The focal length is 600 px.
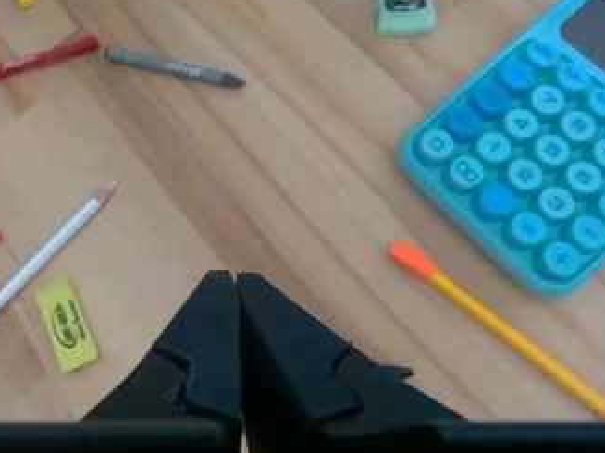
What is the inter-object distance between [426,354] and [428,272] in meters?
0.04

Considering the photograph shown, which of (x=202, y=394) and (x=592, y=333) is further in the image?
(x=592, y=333)

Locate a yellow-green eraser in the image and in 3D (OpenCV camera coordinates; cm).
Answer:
(67, 324), at (-12.6, 5.3, 30.7)

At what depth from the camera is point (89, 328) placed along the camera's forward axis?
31.2 cm

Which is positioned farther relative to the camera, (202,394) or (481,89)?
(481,89)

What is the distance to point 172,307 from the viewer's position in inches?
12.57

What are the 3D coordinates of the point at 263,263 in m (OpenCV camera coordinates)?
(-0.023, 0.020, 0.329)

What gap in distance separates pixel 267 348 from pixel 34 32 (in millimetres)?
350

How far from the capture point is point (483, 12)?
377 millimetres

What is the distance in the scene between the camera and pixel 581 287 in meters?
0.34

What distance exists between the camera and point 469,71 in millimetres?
366

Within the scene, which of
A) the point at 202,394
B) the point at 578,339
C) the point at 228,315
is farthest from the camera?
the point at 578,339

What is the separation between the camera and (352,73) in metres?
0.36

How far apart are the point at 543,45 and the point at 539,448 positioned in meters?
0.34

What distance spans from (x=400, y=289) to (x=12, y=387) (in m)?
0.21

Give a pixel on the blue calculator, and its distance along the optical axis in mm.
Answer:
[585, 124], 334 mm

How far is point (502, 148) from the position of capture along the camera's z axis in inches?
12.86

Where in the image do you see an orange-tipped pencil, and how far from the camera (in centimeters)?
(502, 330), 32.4 centimeters

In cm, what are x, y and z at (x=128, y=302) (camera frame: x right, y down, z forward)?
(-9.5, 4.2, 31.8)

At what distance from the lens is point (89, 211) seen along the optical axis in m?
0.33
